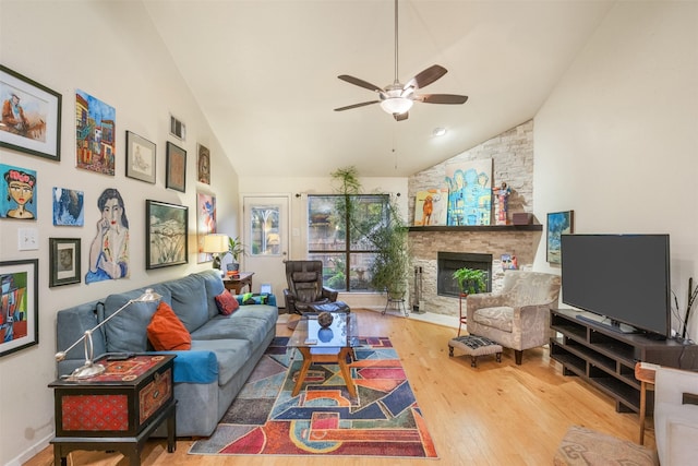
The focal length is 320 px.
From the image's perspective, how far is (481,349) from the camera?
339 cm

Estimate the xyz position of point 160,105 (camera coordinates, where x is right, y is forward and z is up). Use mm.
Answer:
(-1933, 3338, 1311)

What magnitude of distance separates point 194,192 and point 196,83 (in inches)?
50.6

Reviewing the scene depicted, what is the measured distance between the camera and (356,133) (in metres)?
4.69

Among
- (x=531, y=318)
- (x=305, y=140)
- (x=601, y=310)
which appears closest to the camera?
(x=601, y=310)

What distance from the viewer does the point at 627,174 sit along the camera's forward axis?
113 inches

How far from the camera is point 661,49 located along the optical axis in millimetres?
2506

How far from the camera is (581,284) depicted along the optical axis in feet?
10.0

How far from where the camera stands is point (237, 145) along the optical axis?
498cm

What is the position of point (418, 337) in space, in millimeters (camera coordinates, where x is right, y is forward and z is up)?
(930, 4363, -1406)

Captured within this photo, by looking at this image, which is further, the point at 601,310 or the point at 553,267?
the point at 553,267

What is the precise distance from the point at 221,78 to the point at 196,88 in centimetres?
44

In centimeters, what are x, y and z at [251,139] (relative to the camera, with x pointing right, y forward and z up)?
(-144, 481, 139)

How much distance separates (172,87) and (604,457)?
474cm

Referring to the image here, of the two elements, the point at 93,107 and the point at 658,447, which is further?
the point at 93,107

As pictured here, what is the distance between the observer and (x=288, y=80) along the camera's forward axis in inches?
143

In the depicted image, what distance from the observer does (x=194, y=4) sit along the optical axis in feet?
9.23

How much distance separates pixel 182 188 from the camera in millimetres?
3787

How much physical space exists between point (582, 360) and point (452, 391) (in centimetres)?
136

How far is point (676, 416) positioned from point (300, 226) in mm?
5072

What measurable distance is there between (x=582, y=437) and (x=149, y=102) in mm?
4418

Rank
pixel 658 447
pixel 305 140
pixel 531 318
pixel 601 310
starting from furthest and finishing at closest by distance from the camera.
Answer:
pixel 305 140 → pixel 531 318 → pixel 601 310 → pixel 658 447

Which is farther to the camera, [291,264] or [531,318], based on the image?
[291,264]
